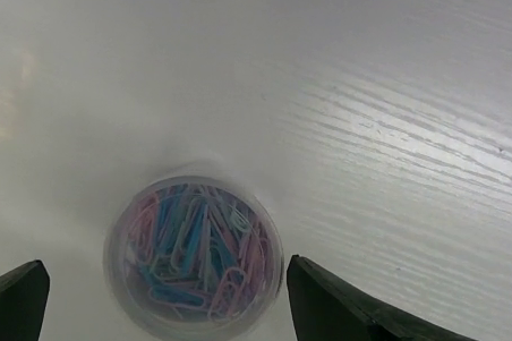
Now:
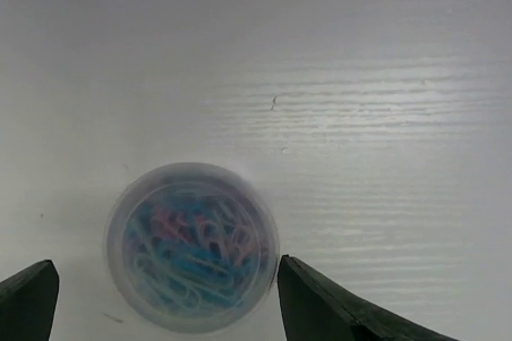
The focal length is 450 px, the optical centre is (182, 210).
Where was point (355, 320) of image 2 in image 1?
on the gripper
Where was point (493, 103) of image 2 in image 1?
out of view
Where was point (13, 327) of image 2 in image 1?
on the gripper
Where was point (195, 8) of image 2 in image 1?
out of view
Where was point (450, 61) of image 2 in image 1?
out of view
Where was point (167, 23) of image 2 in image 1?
out of view
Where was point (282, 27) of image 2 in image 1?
out of view
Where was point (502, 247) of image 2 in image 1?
out of view
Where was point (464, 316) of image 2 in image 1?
out of view
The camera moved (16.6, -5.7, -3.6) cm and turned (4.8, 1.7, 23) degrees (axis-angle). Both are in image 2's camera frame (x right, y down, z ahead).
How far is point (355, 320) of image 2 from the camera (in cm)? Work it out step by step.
Same point in image 1: it moves with the camera, so can't triangulate
Depth ≈ 9.0 cm
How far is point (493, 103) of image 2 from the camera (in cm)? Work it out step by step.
Same point in image 1: out of view, so can't triangulate
Depth ≈ 17.8 cm
